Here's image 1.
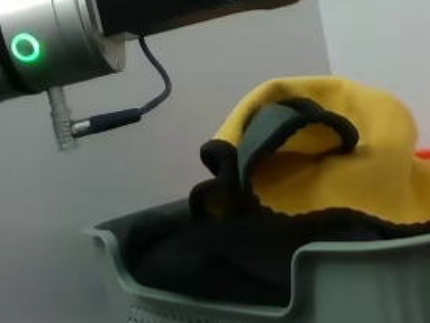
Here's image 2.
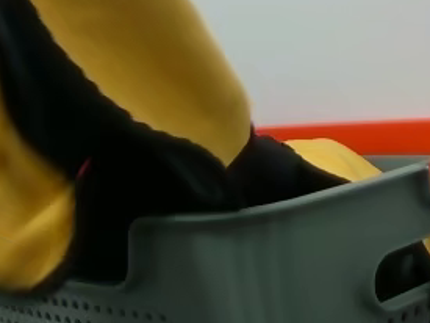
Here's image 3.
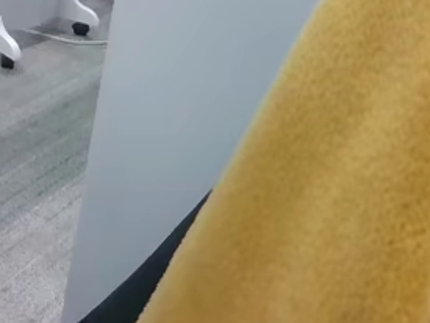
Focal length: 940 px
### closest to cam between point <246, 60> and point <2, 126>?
Point <246, 60>

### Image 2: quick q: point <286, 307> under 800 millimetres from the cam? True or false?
True

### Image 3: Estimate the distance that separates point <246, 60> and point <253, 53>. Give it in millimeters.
11 millimetres

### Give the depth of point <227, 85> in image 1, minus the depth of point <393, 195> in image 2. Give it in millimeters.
362 millimetres

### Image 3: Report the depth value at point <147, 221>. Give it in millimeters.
965 millimetres

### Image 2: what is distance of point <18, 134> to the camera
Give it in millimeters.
420 millimetres

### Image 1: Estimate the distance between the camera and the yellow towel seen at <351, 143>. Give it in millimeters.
515 millimetres

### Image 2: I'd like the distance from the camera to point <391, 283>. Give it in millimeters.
468 millimetres

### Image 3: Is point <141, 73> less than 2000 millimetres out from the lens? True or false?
True

